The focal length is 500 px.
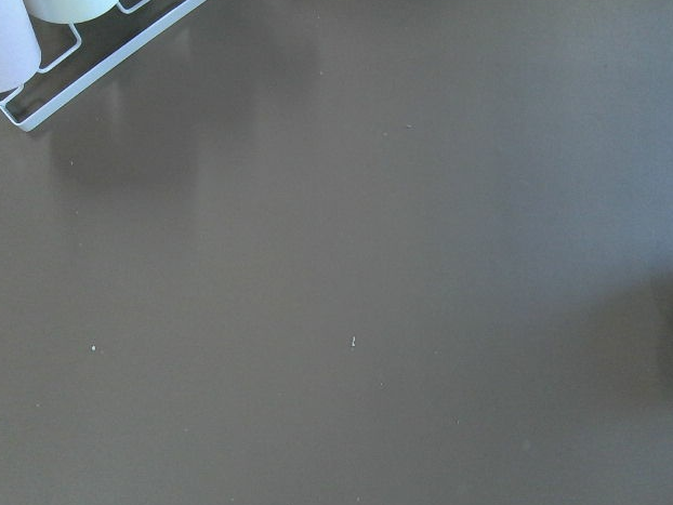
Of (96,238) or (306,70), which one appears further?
(306,70)

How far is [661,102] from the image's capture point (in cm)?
46.2

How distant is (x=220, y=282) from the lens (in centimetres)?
41.2

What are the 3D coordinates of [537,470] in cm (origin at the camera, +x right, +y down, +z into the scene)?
(16.4, 17.9, 40.9)

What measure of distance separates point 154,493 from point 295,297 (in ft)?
0.61

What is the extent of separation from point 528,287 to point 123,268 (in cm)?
33.7

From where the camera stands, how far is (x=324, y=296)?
16.39 inches

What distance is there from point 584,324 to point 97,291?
405mm

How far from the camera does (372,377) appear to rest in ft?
1.35

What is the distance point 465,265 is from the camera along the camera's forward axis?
1.406 feet

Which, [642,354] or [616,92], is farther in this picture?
[616,92]

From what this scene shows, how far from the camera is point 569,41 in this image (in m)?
0.46

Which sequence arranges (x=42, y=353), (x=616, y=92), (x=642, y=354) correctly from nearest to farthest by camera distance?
(x=42, y=353), (x=642, y=354), (x=616, y=92)

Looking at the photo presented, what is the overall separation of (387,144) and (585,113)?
185 mm

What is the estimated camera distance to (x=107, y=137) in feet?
1.38

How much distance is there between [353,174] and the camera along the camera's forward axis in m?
0.43

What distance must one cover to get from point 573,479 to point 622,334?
0.420ft

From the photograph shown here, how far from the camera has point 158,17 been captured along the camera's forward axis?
437 millimetres

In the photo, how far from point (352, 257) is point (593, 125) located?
251mm

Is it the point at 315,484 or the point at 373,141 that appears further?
the point at 373,141

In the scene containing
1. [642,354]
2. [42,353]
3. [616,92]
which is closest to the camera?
[42,353]

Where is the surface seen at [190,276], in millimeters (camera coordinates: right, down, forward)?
(-119, 19, 411)

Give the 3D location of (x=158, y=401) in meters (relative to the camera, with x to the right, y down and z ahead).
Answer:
(-0.140, 0.118, 0.396)
